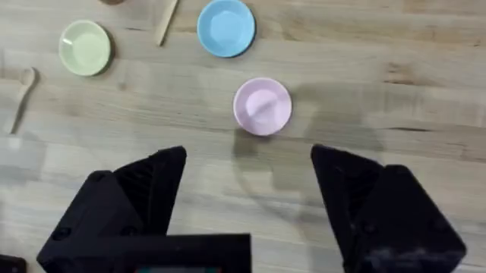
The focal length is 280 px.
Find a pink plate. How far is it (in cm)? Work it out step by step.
Location: (262, 102)
Opposite edges: (233, 106), (291, 106)
Span in the image = 291 - 233 = 58 px
Physical span: about 7.8 cm
Distance = focal length * physical span / span in the image = 280 * 7.8 / 58 = 37.7 cm
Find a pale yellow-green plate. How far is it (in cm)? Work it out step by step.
Location: (85, 48)
Opposite edges: (85, 20), (85, 75)
Span in the image = 75 - 20 = 55 px
Physical span: about 7.8 cm
Distance = focal length * physical span / span in the image = 280 * 7.8 / 55 = 39.7 cm
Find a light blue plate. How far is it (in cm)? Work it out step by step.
Location: (226, 19)
Opposite edges: (197, 28), (254, 28)
Span in the image = 254 - 197 = 57 px
Physical span: about 7.8 cm
Distance = focal length * physical span / span in the image = 280 * 7.8 / 57 = 38.3 cm
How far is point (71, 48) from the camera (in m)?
0.408
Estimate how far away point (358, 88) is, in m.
0.369
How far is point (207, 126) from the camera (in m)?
0.398
